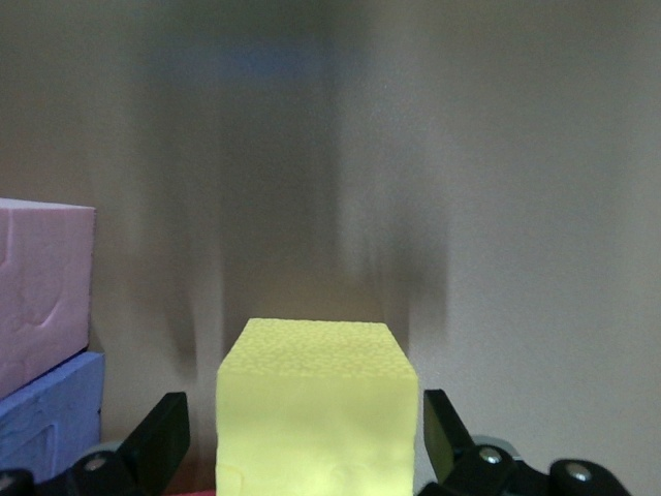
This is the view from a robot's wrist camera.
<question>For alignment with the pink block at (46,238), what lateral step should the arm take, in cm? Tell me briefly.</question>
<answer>8.9 centimeters left, approximately.</answer>
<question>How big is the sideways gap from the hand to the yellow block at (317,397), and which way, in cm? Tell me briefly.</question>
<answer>Roughly 0.6 centimeters right.</answer>
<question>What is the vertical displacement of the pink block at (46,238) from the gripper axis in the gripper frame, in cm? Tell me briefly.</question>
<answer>6.6 centimeters up.</answer>
